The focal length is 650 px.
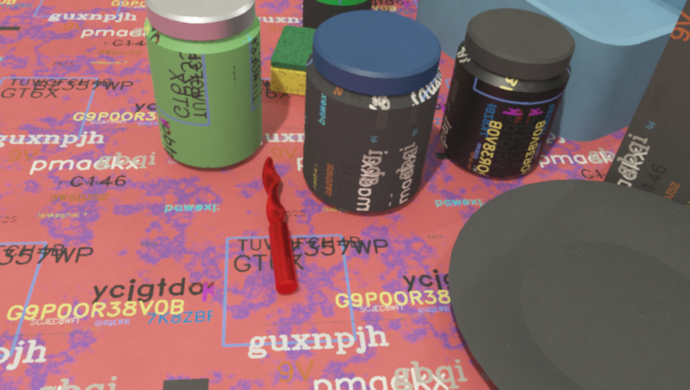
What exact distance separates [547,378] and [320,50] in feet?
0.68

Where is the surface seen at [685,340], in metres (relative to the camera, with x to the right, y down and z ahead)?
(0.186, 0.079, 0.354)

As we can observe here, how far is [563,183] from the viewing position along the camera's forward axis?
424mm

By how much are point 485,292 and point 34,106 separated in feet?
1.13

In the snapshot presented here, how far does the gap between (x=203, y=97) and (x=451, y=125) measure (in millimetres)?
166

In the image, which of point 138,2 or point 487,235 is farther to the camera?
point 138,2

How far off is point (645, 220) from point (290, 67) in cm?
26.8

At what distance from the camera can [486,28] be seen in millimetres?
408

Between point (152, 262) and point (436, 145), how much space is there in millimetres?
216

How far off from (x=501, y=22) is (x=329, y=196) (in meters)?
0.16

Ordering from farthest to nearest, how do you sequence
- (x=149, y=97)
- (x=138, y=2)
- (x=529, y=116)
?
(x=138, y=2) → (x=149, y=97) → (x=529, y=116)

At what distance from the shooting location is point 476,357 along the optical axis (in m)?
0.32

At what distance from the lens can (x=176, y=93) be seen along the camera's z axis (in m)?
0.39

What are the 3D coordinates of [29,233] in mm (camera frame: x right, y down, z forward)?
(-185, 23, 382)

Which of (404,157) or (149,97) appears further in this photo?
(149,97)

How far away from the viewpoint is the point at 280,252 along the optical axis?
0.37 metres

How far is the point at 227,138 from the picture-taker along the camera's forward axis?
0.41m

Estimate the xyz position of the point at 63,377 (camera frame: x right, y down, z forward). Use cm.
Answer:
(-13.7, 8.9, 31.6)

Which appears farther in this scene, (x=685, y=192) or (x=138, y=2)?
(x=138, y=2)

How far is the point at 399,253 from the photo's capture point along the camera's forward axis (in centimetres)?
39.2

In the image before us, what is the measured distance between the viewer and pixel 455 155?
44.8cm

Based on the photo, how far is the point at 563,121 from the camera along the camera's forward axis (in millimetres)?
481

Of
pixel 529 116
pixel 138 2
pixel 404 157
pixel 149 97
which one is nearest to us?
pixel 404 157
